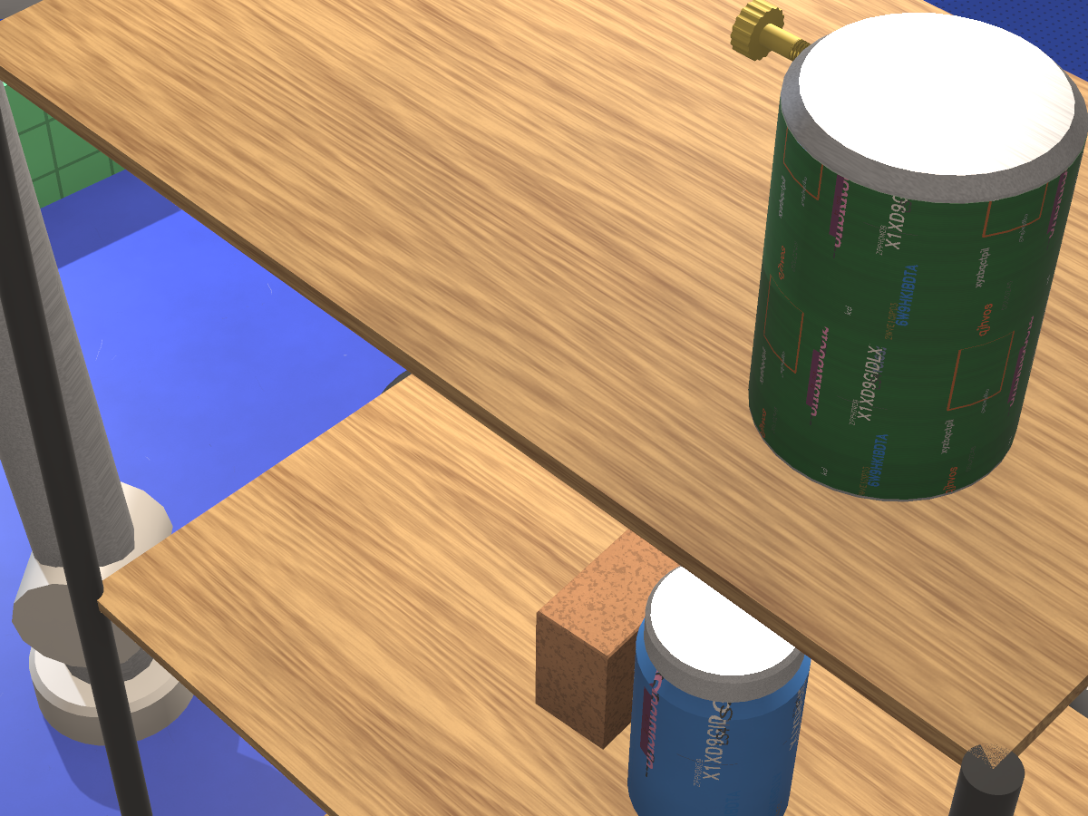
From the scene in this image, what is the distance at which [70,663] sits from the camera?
3.808 feet

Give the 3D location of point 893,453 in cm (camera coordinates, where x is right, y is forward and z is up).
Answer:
(9.0, 53.6, -1.2)

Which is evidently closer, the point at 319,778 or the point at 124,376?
the point at 319,778

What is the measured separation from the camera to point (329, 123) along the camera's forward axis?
0.670 meters

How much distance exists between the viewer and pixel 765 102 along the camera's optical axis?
68.0 cm

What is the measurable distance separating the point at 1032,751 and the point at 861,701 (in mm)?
71

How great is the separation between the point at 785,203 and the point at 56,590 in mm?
703

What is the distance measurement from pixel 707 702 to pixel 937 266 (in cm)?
29.2

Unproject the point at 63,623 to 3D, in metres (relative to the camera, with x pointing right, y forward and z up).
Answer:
(-0.263, 1.136, -0.118)

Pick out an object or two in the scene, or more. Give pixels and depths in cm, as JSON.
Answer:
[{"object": "jar", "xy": [712, 707], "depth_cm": 74.6}]

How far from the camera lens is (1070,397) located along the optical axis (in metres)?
0.583

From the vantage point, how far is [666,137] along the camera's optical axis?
0.667m

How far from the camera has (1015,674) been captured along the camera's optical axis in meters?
0.513

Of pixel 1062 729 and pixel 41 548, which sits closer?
pixel 1062 729

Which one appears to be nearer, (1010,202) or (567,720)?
(1010,202)

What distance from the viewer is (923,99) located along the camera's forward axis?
498 millimetres

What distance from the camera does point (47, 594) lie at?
3.673 feet

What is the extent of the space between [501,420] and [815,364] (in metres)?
0.095
